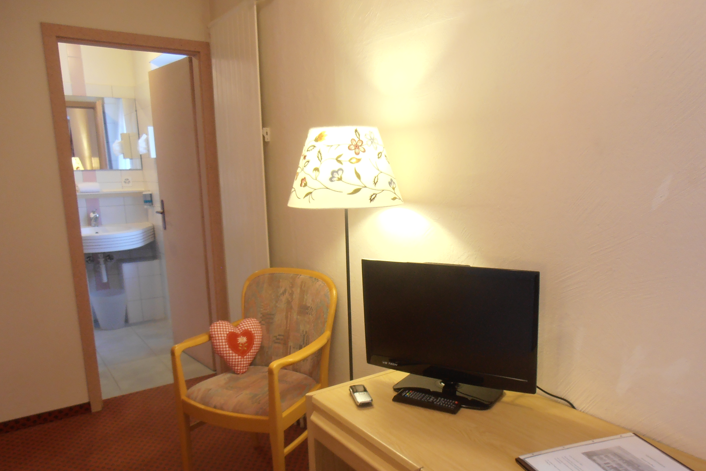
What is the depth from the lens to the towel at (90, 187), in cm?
465.0
